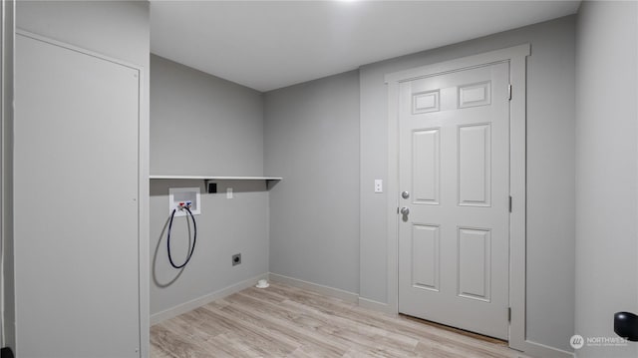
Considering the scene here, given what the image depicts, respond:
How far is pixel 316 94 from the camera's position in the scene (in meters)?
3.23

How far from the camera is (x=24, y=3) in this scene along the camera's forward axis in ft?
4.49

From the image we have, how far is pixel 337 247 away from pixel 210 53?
2290 mm

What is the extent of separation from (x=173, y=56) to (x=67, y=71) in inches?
48.0

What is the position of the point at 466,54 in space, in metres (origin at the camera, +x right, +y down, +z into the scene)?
(1.20, -1.02, 2.29)

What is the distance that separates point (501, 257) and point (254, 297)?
2400 millimetres

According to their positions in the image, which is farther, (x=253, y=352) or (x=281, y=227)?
(x=281, y=227)

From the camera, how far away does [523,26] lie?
2.06 meters

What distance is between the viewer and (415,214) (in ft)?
8.26

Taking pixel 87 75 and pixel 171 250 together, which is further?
pixel 171 250

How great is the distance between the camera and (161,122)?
2.59 m

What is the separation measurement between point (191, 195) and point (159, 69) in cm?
121

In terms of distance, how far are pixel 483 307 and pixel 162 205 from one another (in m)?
2.88

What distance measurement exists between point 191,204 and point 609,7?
10.4ft

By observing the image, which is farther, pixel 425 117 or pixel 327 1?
pixel 425 117

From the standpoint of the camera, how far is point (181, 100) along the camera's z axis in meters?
2.75

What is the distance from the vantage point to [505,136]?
83.9 inches

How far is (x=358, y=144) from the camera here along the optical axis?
115 inches

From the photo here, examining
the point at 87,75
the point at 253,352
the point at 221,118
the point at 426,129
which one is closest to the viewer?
the point at 87,75

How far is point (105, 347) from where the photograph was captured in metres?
1.64

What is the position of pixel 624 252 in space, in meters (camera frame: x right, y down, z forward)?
(1.24, 0.30, 1.13)

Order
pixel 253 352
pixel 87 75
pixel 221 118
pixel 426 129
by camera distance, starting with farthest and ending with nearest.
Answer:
1. pixel 221 118
2. pixel 426 129
3. pixel 253 352
4. pixel 87 75

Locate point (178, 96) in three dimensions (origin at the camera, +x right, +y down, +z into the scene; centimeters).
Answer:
(-136, -80, 273)
